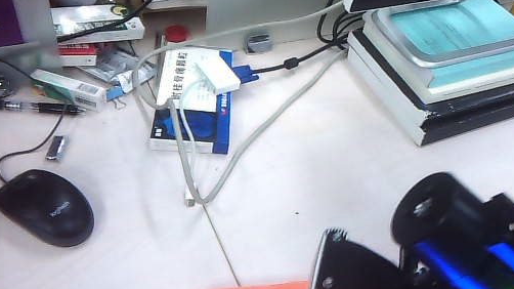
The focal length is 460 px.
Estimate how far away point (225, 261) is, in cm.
50.2
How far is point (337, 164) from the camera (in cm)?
63.0
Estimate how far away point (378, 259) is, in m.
0.390
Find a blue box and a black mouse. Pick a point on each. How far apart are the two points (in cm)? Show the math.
Blue box: at (191, 121), depth ≈ 60.2 cm
Black mouse: at (42, 207), depth ≈ 46.8 cm
Offset in the image plane ≈ 14.3 cm
Depth offset = 60.2 - 46.8 = 13.4 cm
Straight-line distance = √(offset in the image plane² + depth offset²) = √(14.3² + 13.4²) = 19.6 cm
